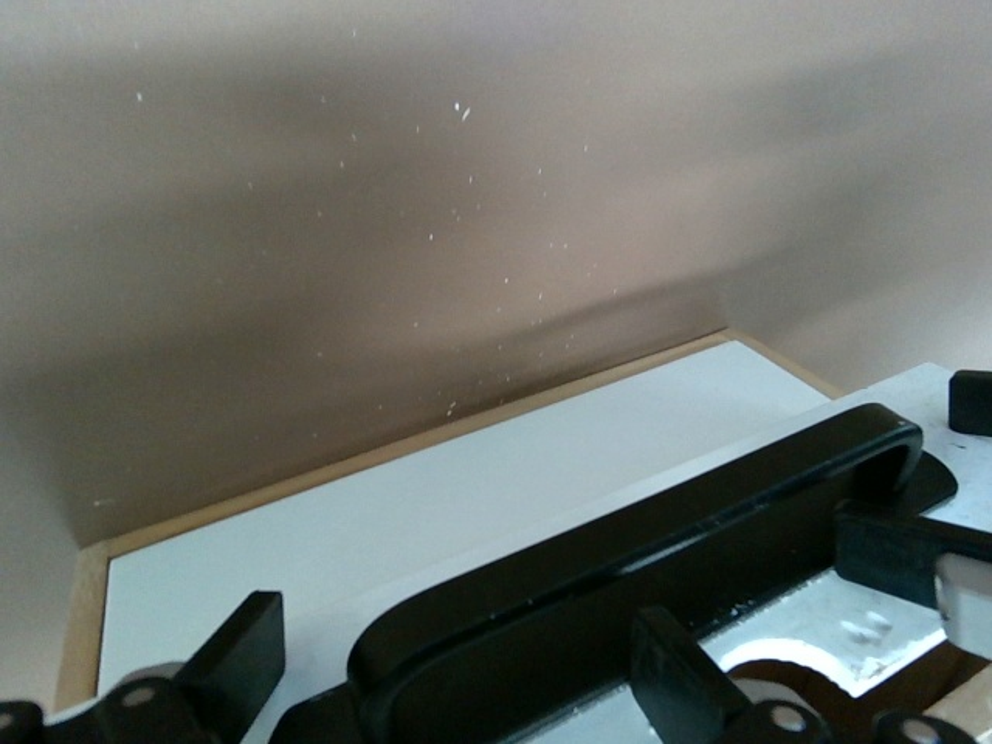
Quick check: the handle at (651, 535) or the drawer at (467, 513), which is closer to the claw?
The handle
